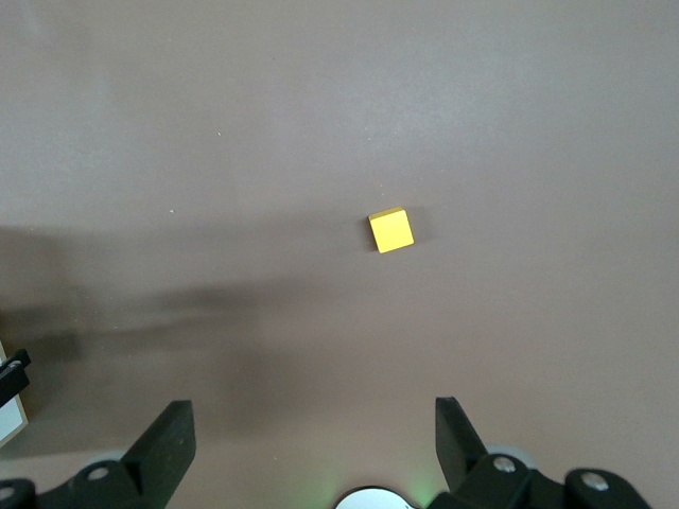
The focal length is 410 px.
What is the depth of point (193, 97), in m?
0.571
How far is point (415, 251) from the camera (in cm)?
61.8
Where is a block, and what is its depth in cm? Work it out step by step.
Pixel: (389, 225)
Endpoints: (385, 210), (397, 248)
Size in pixels = sqrt((397 - 385)^2 + (248 - 210)^2) = 40 px
Actual size ≈ 5.6 cm
Distance = focal length * actual size / size in pixels = 410 * 5.6 / 40 = 57.4 cm
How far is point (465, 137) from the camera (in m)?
0.579
